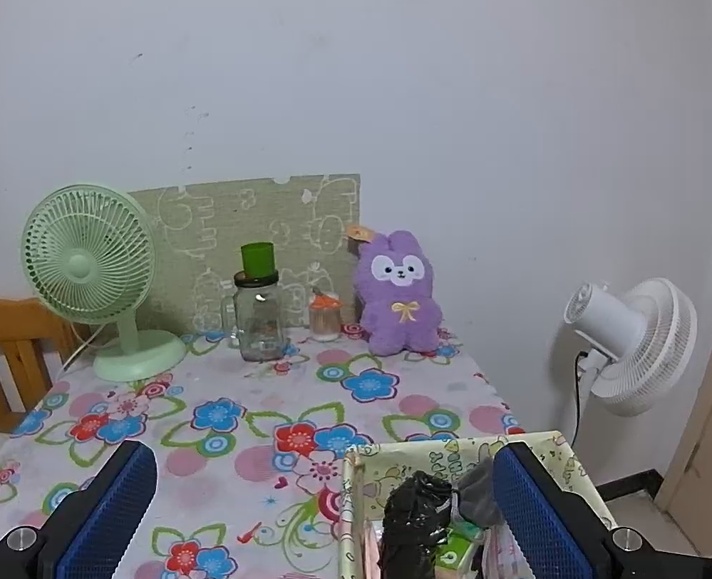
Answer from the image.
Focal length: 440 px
Q: Give me the depth of the spot at (492, 11). Give it in cm. Don't use digits.
A: Sixty-nine centimetres
Q: Need depth of the spot at (691, 329) from the camera. Give it in cm. Don't use digits.
A: Sixty-three centimetres
Q: distance from camera to the spot at (428, 123)? Give it in cm. Don't use digits.
A: Seventy-five centimetres
Q: So how far away from us is the spot at (449, 446) in this picture? Give it in cm. Don't use digits.
A: Thirty-four centimetres
Q: Tell me the distance from the viewpoint to the spot at (11, 280). Give it in cm. Don't use digits.
A: Seventy-one centimetres
Q: Give the depth of the spot at (655, 436) relative to the camera. Give it in cm. Don't use digits.
A: One hundred eleven centimetres
